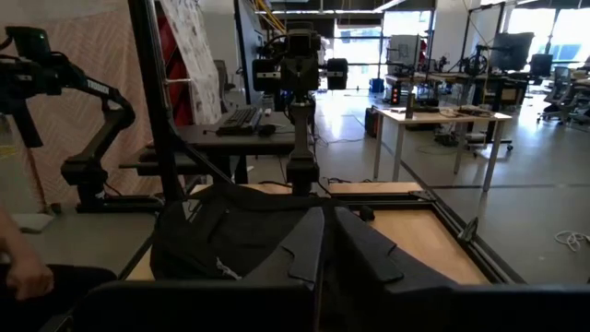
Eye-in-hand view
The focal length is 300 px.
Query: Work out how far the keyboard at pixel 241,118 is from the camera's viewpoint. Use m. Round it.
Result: about 1.18 meters
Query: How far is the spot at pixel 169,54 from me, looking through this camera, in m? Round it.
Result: about 2.12 meters
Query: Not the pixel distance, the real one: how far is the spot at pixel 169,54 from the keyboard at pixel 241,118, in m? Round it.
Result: about 1.31 meters
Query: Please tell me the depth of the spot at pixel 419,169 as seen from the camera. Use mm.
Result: about 3660 millimeters
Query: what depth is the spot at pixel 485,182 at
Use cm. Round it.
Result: about 318 centimeters
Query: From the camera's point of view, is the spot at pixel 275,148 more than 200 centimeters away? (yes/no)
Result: no
